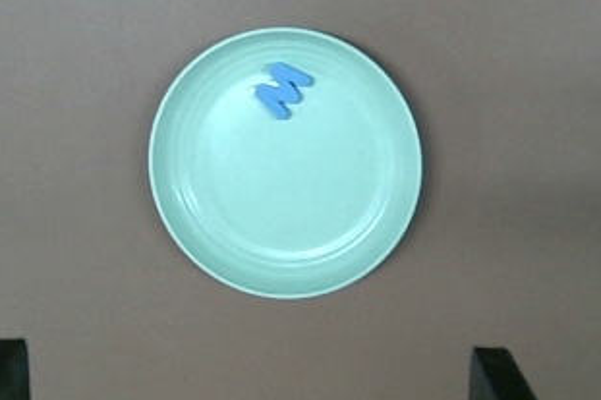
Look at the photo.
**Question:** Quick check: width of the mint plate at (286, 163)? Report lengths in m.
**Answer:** Approx. 0.200 meters.

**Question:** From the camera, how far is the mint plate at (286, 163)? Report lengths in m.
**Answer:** Approx. 0.563 meters.

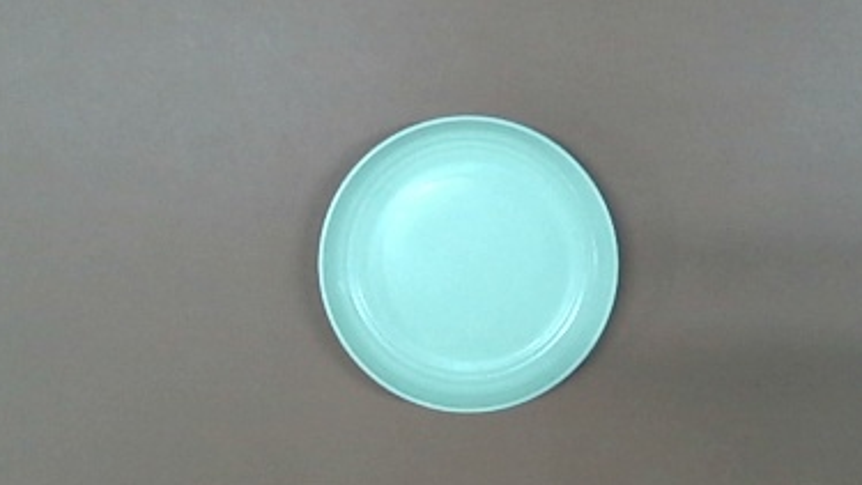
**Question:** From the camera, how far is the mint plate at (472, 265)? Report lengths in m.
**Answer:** Approx. 0.612 meters.

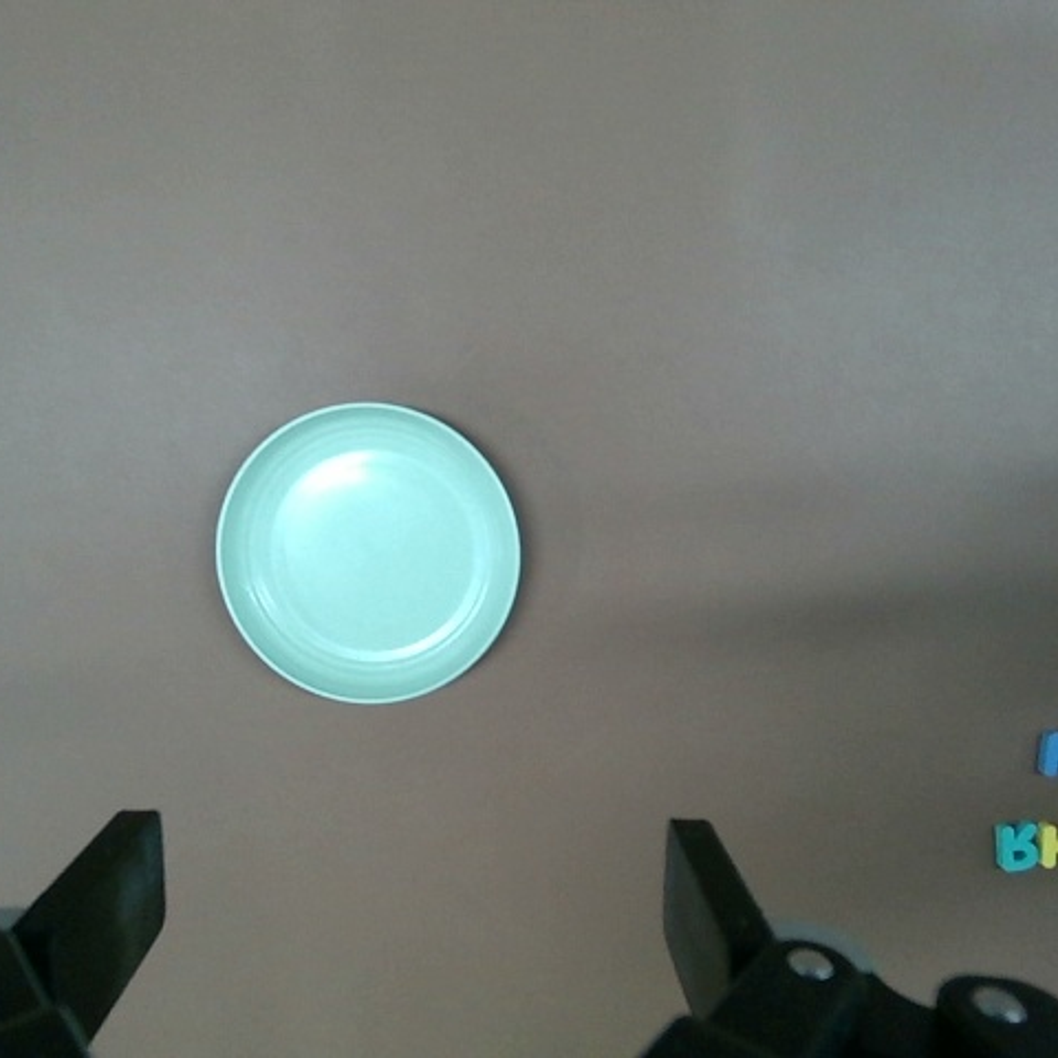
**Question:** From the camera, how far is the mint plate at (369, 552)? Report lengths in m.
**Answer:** Approx. 0.578 meters.

